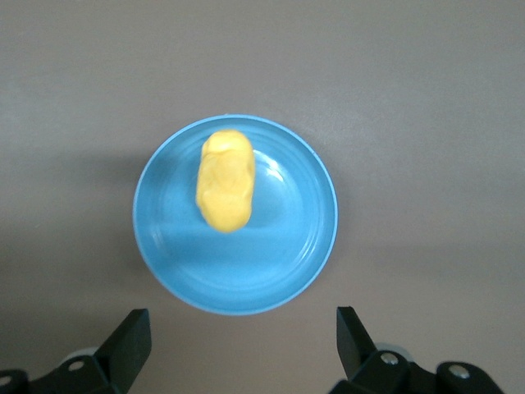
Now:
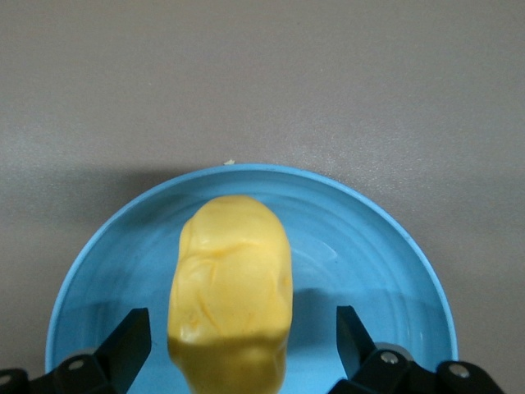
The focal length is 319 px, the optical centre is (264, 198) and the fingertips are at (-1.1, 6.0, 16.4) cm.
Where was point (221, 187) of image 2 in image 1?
[221, 127]
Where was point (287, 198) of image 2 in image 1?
[255, 134]
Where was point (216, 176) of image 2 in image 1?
[219, 121]
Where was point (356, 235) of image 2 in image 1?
[292, 155]
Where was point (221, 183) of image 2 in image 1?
[221, 124]
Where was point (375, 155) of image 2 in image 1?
[304, 112]
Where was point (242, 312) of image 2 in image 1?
[231, 178]
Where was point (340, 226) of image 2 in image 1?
[283, 150]
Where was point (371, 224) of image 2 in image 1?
[298, 148]
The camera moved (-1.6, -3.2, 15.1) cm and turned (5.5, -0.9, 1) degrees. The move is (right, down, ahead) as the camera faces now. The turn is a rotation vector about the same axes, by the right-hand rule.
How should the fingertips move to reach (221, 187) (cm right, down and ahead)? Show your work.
Match in image 1: (221, 127)
Lens distortion: small
With the camera's turn undone = (221, 127) rotated by (-5.5, 0.9, -1) degrees = (226, 159)
Shift in y = 159 - 187 = -28 px
Pixels from centre = 159 - 198 = -39 px
Depth = (focal length · move down - pixels from centre · move ahead) / shift = (319 · (-3.2) - (-39) · 15.1) / (-28) = (-1020.8 - (-588.9)) / (-28) = -431.9 / (-28) = 15.4 cm
Right of the camera = (x - centre x) · depth / focal length = (221 - 264) · 15.4 / 319 = -2.1 cm
Down from the camera = (y - centre y) · depth / focal length = (187 - 198) · 15.4 / 319 = -0.5 cm
From the fingertips = (right, down, depth) - fingertips = (-2.1, -0.5, 15.4) - (-1.1, 6.0, 16.4) = (-1.0, -6.5, -1.0) cm
Would closing now pinch that exact spot? no
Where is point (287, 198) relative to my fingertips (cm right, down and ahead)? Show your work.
Match in image 1: (255, 134)
Lens distortion: small
With the camera's turn undone = (255, 134) rotated by (-5.5, 0.9, -1) degrees = (259, 165)
Shift in y = 165 - 198 = -33 px
Pixels from centre = 165 - 198 = -33 px
Depth = (focal length · move down - pixels from centre · move ahead) / shift = (319 · (-3.2) - (-33) · 15.1) / (-33) = (-1020.8 - (-498.3)) / (-33) = -522.5 / (-33) = 15.8 cm
Right of the camera = (x - centre x) · depth / focal length = (287 - 264) · 15.8 / 319 = 1.1 cm
Down from the camera = (y - centre y) · depth / focal length = (198 - 198) · 15.8 / 319 = 0.0 cm
From the fingertips = (right, down, depth) - fingertips = (1.1, 0.0, 15.8) - (-1.1, 6.0, 16.4) = (2.2, -6.0, -0.6) cm
Would closing now pinch that exact spot? no
